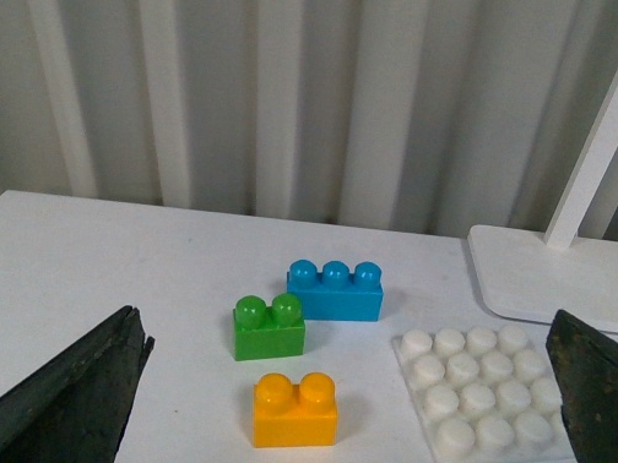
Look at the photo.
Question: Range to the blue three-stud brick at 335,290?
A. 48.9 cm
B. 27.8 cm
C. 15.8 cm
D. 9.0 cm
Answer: A.

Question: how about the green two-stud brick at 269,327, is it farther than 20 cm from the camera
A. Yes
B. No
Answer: A.

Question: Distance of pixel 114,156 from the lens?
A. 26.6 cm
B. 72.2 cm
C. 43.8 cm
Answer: B.

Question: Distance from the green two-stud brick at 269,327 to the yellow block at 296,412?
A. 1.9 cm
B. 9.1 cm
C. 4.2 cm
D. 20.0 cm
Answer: B.

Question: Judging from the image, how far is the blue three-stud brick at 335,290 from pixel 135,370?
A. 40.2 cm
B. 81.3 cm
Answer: A.

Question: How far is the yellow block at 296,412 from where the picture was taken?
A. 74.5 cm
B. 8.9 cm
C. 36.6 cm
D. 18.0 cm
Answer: C.

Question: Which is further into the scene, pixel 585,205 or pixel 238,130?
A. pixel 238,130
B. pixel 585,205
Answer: A.

